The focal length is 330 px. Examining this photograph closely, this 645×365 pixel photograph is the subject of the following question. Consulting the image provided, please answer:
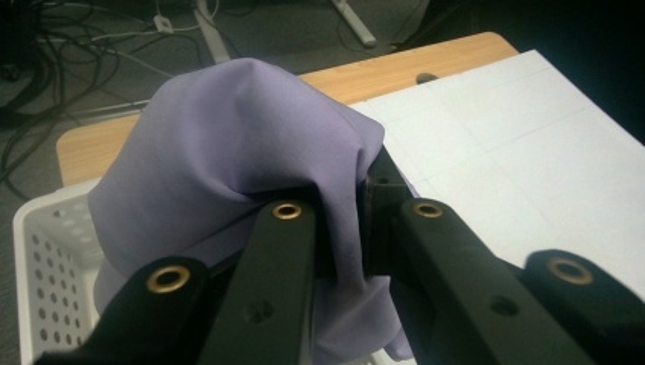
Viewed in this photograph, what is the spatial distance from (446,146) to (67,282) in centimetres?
45.9

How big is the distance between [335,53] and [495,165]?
127.6cm

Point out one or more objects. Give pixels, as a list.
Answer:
- lavender cloth (242, 152)

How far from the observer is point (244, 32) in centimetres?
155.6

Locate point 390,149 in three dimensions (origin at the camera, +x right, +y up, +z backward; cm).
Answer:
(9.2, 4.5, -45.1)

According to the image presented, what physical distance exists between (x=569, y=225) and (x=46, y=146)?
4.829 feet

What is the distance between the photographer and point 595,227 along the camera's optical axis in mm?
438

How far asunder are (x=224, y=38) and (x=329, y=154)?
164.1cm

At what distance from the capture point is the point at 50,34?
1.38 m

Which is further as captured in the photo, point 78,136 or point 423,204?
point 78,136

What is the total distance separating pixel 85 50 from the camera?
1.36 metres

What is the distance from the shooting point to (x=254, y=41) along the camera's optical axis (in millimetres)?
1534

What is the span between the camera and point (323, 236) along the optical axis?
0.08 metres

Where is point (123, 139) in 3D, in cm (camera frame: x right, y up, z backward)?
(-25.6, 5.6, -42.2)

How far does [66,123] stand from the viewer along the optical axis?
118.3 centimetres

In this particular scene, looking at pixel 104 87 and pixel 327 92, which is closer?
pixel 327 92

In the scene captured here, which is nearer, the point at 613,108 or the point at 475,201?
the point at 475,201

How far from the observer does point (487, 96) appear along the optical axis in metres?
0.54
